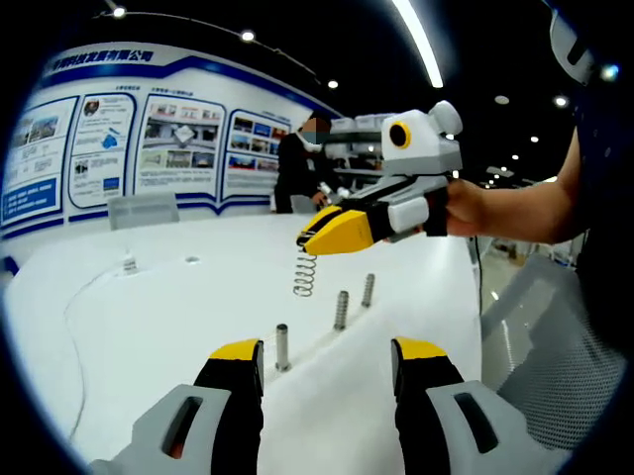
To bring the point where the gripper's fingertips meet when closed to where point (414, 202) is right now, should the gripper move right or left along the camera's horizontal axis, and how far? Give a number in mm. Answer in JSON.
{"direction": "right", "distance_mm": 65}

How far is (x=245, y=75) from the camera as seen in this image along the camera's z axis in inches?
72.33

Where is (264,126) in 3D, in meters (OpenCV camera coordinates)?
(-0.769, -1.532, 2.358)

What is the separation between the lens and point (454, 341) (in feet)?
0.808

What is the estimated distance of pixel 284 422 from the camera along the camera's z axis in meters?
0.130

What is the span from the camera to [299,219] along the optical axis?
1.270m

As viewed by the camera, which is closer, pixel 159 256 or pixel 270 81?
pixel 159 256

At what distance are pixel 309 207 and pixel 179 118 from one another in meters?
1.685

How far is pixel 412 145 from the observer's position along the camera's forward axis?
0.546 feet

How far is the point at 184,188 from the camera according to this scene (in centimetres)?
181.9

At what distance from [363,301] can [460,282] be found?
331 mm

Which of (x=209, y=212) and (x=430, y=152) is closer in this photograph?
(x=430, y=152)

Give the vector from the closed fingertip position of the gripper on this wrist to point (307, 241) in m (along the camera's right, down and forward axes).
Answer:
(-0.015, -0.060, 0.037)

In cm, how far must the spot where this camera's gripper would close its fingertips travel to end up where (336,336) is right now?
16.1

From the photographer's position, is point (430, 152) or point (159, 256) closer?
point (430, 152)

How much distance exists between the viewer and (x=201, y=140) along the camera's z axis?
178.6cm

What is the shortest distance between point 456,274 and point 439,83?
9.388 ft

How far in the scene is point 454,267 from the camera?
0.608 meters

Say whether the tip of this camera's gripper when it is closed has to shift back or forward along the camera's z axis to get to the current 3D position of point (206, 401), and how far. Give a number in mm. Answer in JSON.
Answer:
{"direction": "back", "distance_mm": 69}

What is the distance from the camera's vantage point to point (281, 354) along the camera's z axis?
0.615 feet

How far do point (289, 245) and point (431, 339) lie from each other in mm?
515

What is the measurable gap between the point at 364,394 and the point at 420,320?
0.188 metres

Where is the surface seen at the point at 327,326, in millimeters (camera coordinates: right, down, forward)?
(6, 118, 285)

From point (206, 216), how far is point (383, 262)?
86.08 inches

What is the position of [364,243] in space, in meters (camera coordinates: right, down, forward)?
(0.029, 0.000, 0.149)

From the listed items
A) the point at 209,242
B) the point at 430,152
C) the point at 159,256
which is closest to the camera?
the point at 430,152

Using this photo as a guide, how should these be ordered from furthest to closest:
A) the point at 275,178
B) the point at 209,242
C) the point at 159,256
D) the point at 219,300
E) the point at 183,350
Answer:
the point at 275,178
the point at 209,242
the point at 159,256
the point at 219,300
the point at 183,350
